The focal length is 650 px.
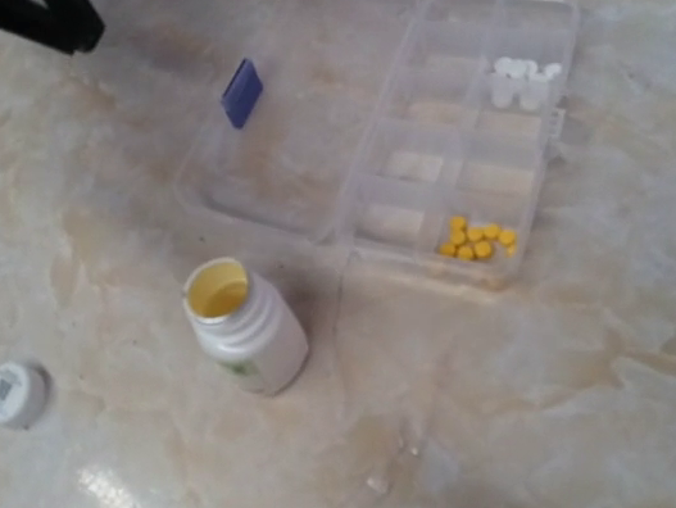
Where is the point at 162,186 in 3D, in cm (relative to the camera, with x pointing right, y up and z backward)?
(-7.7, 2.9, -28.0)

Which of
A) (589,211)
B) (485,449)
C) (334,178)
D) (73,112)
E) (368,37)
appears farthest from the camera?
(73,112)

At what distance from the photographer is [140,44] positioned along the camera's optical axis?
336mm

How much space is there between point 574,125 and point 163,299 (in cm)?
17.2

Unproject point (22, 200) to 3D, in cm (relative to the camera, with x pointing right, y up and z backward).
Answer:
(-15.7, 2.6, -30.5)

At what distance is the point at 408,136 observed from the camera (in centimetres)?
25.5

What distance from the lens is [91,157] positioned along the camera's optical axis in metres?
0.304

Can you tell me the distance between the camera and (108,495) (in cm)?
21.8

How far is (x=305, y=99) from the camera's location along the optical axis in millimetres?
281

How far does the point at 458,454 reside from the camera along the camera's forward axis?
0.193 meters

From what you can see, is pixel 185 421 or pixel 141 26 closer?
pixel 185 421

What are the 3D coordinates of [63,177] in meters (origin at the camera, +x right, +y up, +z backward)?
(-0.134, 0.037, -0.303)

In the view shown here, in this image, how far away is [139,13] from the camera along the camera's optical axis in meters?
0.351

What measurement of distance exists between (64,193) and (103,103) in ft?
0.180

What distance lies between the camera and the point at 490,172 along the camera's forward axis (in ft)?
0.775

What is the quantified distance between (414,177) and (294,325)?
76 millimetres

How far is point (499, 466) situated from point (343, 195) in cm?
11.6

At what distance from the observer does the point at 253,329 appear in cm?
19.0

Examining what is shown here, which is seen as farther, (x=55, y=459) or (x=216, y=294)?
(x=55, y=459)

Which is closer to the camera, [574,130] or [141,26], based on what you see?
[574,130]

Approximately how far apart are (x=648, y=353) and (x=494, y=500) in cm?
6.6

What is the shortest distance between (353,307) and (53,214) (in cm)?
15.9

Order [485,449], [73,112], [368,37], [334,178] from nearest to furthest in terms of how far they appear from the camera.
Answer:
[485,449], [334,178], [368,37], [73,112]
